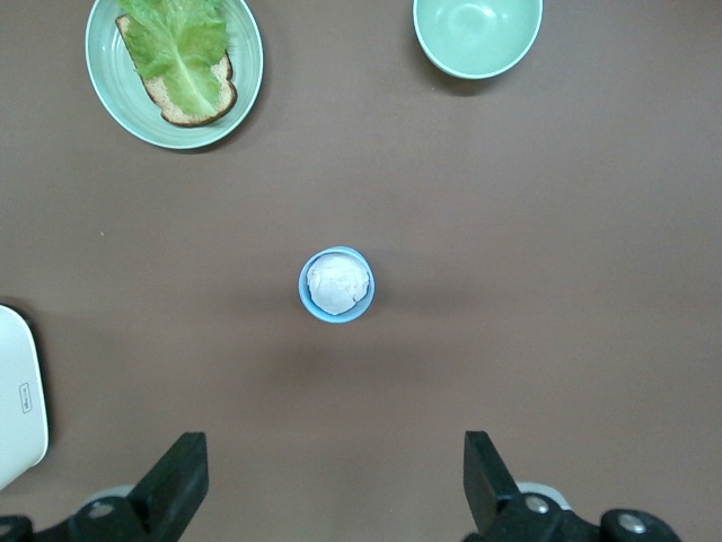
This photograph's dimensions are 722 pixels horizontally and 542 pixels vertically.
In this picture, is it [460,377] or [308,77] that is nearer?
[308,77]

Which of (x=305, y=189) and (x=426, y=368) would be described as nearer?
(x=305, y=189)

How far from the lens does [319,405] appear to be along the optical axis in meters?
0.589

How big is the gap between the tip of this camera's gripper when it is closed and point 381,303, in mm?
400

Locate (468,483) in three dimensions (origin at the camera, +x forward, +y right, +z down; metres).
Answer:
(0.144, 0.034, 0.069)

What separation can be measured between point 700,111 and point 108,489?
3.006 ft

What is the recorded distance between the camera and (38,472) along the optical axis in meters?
0.612

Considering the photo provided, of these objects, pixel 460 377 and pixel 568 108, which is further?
pixel 460 377

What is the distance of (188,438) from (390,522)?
0.571 meters

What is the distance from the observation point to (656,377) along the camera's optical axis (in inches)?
22.73

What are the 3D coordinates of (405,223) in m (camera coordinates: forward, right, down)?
(0.543, 0.051, -0.065)

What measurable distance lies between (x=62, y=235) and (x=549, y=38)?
25.20 inches

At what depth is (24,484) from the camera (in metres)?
0.616

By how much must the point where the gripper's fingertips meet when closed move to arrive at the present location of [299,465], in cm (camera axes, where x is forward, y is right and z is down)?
(44.1, -8.0, 20.2)

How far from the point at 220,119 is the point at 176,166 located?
0.081 m

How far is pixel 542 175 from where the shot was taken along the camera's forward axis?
0.531 meters

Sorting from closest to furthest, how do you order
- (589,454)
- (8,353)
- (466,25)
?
(466,25) → (8,353) → (589,454)

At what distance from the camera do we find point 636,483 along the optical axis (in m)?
0.606

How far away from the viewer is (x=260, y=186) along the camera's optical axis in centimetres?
53.7

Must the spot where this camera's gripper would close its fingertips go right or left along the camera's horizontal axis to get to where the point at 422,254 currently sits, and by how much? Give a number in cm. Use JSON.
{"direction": "right", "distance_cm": 8.3}

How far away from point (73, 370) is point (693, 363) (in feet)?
2.711

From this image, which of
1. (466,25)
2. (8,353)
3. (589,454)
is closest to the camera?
(466,25)

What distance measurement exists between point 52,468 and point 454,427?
56.5 cm

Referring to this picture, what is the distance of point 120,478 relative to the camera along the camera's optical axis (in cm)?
61.2

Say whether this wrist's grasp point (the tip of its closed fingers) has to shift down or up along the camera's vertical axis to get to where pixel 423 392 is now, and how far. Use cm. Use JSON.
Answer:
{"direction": "down", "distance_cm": 9.3}

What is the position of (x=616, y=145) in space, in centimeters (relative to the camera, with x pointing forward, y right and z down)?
(52.3, 30.4, -15.8)

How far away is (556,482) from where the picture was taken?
60.6 centimetres
